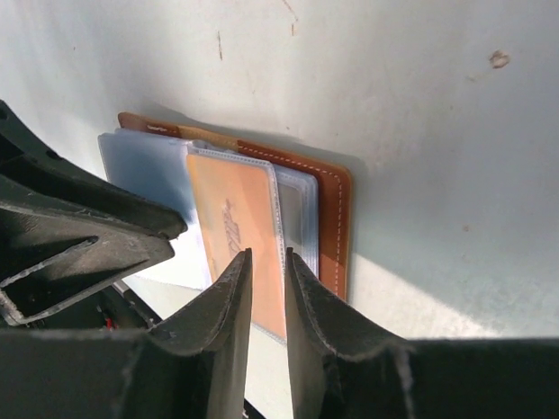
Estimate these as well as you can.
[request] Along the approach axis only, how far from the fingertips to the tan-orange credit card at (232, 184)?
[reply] Approx. 1.4 in.
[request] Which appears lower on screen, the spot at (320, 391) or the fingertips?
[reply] The spot at (320, 391).
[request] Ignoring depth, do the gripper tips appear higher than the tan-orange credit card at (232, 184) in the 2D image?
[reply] No.
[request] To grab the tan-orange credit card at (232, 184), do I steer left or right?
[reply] Left.
